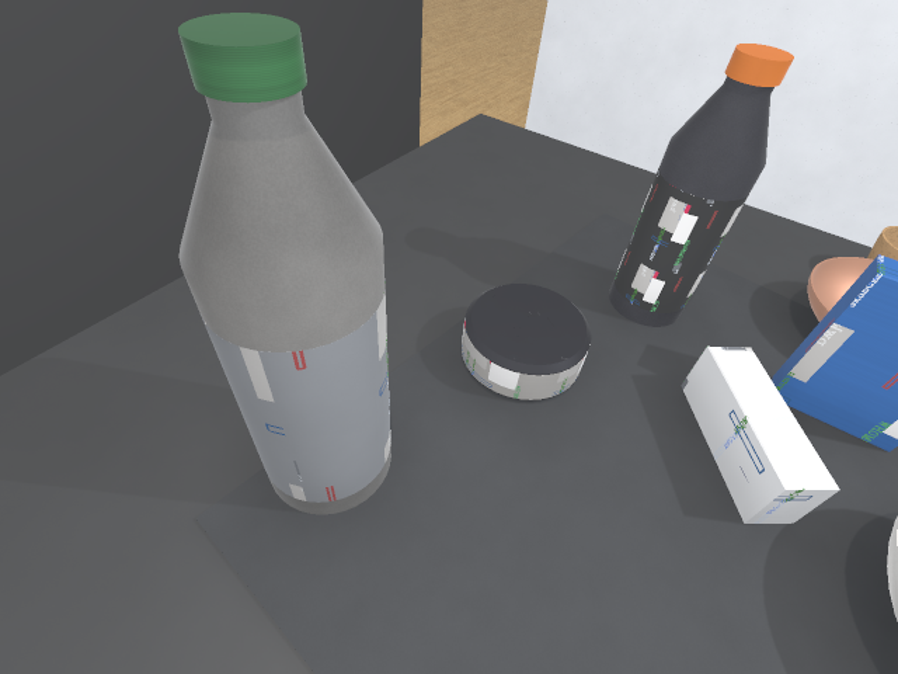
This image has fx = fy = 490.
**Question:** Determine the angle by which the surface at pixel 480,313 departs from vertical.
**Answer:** Around 89°

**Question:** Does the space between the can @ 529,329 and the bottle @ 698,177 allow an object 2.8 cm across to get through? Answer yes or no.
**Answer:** Yes

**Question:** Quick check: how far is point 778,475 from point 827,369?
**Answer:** Around 10.2 cm

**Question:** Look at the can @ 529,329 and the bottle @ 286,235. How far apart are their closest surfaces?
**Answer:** Around 7.0 cm

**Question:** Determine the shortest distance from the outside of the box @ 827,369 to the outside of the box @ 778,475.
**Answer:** Around 3.0 cm

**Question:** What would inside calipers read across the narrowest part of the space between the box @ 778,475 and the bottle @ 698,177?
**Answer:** Around 5.8 cm

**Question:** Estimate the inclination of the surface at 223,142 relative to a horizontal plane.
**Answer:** Around 63°

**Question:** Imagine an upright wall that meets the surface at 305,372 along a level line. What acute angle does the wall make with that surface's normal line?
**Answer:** Around 90°

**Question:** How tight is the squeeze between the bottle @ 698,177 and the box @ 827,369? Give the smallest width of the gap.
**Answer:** Around 7.6 cm

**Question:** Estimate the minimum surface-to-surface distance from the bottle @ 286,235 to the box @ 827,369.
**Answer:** Around 26.1 cm

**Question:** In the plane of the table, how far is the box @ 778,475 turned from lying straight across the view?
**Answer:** Around 88°

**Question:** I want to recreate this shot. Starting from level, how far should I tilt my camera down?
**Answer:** Around 46°

